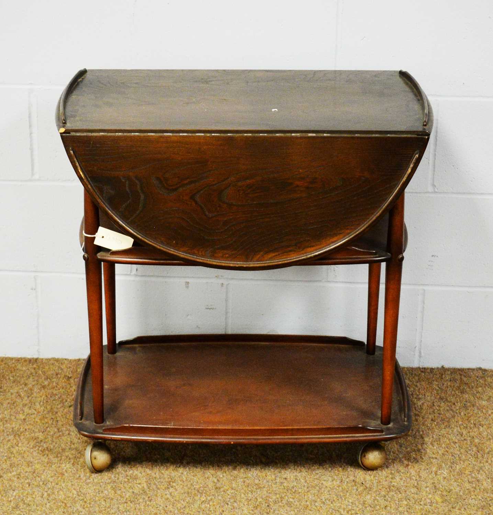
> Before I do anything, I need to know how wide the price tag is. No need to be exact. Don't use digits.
four centimetres
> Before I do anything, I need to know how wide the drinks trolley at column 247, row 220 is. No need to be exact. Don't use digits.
seventy-four centimetres
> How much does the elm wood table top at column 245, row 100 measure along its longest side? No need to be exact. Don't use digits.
seventy-two centimetres
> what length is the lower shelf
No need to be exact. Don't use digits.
seventy-four centimetres
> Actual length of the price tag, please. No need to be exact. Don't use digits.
seven centimetres
